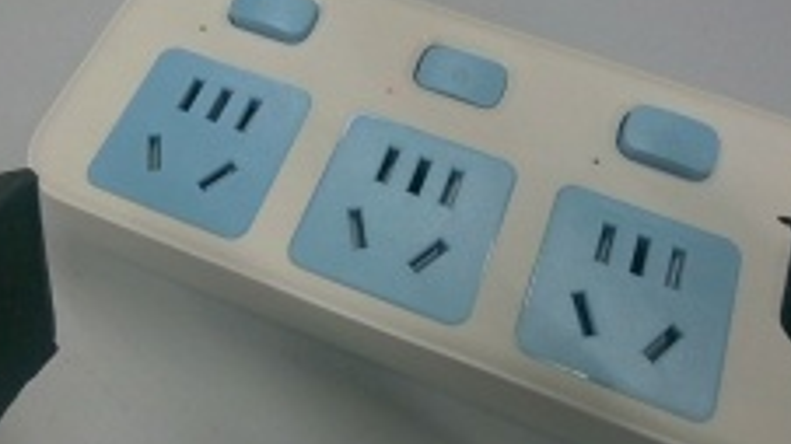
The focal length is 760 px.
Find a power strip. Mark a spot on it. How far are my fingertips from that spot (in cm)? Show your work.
Where the fingertips would meet: pixel (408, 190), depth ~ 11.2 cm
Power strip: pixel (467, 197), depth ~ 14.2 cm
Forward = object depth - fingertip depth = 14.2 - 11.2 = 3.0 cm
Right of the fingertips ~ 1.3 cm
Down from the fingertips ~ 0.3 cm
Distance = sqrt(forward**2 + right**2 + down**2) = sqrt(3.0**2 + 1.3**2 + 0.3**2) = 3.3 cm
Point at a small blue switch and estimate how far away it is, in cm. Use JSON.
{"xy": [274, 12], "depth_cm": 16.1}
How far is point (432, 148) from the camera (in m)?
0.15
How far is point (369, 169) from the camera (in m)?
0.14
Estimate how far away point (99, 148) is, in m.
0.15
